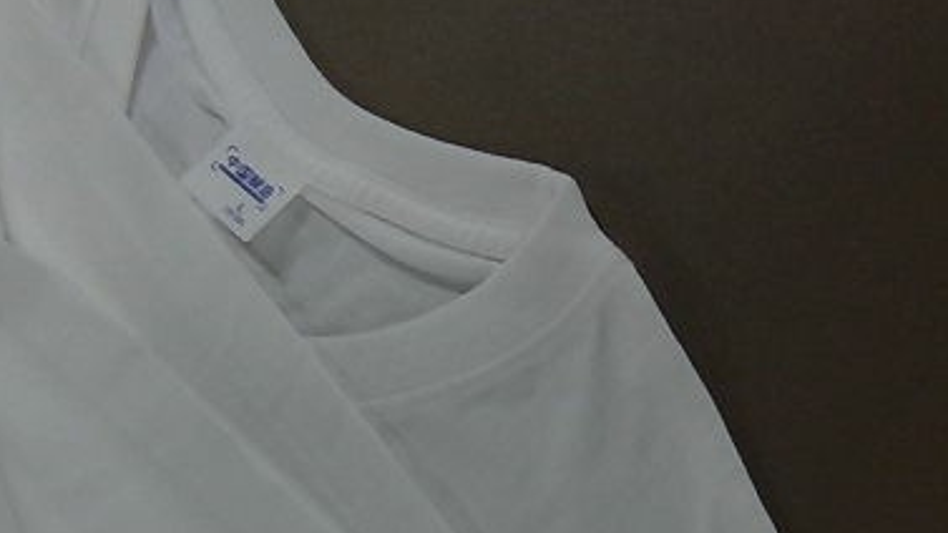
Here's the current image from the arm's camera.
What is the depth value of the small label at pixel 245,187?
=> 0.342 m
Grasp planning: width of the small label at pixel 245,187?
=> 0.026 m
